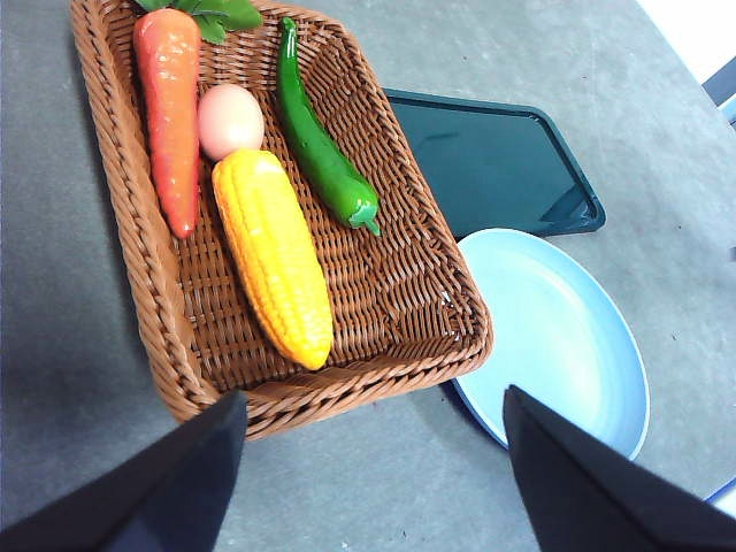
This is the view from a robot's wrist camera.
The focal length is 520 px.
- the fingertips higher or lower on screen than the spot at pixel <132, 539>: Higher
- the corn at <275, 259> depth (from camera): 28.6 cm
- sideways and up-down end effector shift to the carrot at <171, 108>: 12.3 cm to the left; 5.5 cm up
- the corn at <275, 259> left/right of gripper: Left
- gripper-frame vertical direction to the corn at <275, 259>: Down
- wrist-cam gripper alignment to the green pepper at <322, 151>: 3.9 cm to the left; 2.5 cm up
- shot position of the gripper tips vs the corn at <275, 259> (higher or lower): Lower
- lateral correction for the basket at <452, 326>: Right
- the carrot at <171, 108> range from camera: 31.2 cm
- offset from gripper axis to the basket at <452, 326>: 4.7 cm to the right; 7.5 cm down
